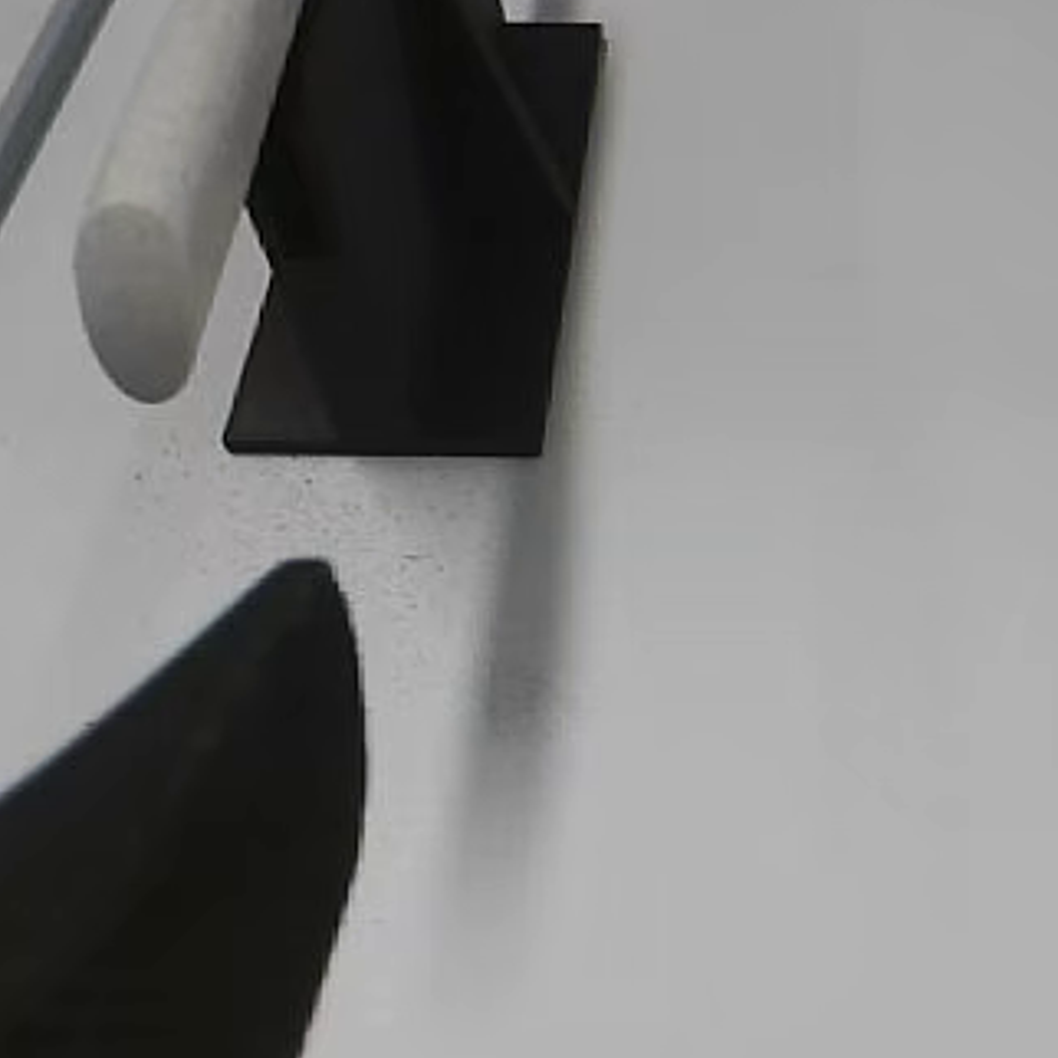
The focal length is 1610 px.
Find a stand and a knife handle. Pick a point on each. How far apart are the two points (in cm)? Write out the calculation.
Stand: at (415, 172), depth ≈ 38.3 cm
Knife handle: at (195, 106), depth ≈ 26.8 cm
Gap across the image ≈ 1.1 cm
Depth gap = 38.3 − 26.8 = 11.5 cm
Total distance = √(gap across the image² + depth gap²) = √(1.1² + 11.5²) = 11.6 cm
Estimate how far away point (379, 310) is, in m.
0.359
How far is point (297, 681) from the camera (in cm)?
10.3
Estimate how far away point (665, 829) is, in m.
0.338
